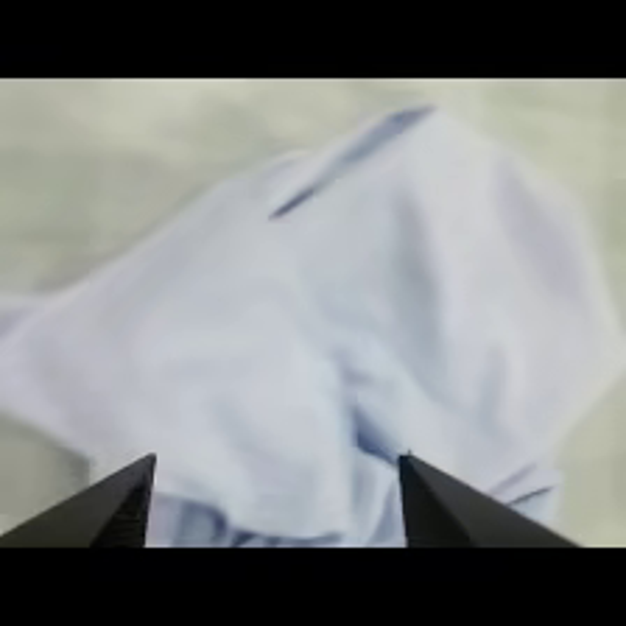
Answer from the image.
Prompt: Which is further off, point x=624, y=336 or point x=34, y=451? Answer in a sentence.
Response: That's point x=624, y=336.

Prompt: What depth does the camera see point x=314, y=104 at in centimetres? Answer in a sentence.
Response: It's roughly 33 centimetres from the lens.

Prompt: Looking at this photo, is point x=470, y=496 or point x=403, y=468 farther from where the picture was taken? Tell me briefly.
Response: point x=403, y=468

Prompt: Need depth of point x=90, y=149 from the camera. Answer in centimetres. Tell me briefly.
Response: Close to 29 centimetres.

